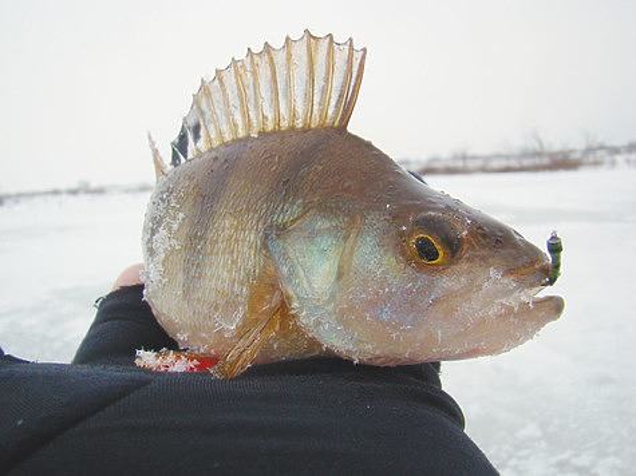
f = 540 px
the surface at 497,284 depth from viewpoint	139 mm.
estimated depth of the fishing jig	141 mm.
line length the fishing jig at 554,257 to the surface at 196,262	111 mm.
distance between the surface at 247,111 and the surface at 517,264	112 mm.
